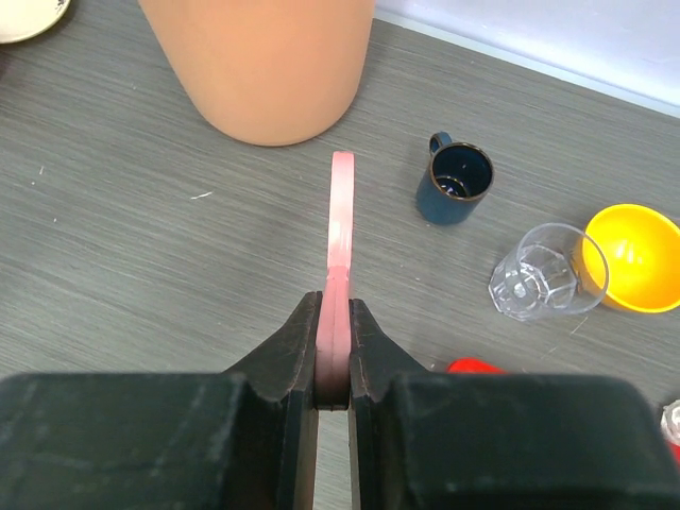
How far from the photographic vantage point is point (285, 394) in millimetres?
65

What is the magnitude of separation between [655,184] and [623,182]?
0.039m

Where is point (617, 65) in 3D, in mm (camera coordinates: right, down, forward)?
(359, -246, 535)

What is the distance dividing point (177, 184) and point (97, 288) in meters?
0.139

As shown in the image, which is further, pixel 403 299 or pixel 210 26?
pixel 403 299

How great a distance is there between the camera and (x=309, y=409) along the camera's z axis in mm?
91

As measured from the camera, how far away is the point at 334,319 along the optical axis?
0.371ft

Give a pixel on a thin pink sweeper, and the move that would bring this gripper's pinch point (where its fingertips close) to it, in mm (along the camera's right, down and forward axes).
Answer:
(341, 213), offset (3, -34, 12)

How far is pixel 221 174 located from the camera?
0.473 m

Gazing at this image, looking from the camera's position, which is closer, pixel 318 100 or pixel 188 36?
pixel 188 36

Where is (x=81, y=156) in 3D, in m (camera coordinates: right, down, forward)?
(-0.299, -0.113, 0.474)

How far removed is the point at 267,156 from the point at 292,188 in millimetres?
51

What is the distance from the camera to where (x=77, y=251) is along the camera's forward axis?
438 millimetres

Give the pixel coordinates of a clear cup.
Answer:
(547,273)

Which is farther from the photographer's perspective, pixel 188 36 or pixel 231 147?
pixel 231 147

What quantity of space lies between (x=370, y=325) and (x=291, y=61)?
306mm

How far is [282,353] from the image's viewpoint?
91 millimetres

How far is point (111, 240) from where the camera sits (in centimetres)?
44.3

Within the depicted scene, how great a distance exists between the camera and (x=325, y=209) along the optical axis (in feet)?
1.527

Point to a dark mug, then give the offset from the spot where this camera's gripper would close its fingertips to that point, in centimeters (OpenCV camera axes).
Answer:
(456, 183), offset (12.8, -9.6, 30.6)
